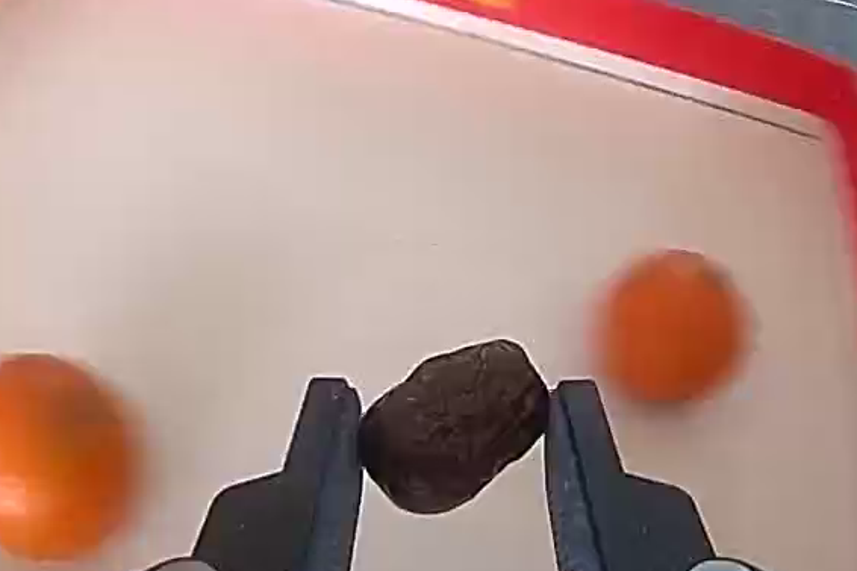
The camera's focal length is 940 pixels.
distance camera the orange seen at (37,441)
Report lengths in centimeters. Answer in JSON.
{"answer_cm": 13.1}
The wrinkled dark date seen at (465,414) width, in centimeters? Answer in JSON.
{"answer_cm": 1.7}
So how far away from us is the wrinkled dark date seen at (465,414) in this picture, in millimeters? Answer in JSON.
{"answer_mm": 118}
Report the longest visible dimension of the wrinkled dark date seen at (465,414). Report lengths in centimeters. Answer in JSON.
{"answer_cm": 2.6}
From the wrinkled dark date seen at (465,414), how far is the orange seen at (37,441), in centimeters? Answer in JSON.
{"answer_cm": 6.8}
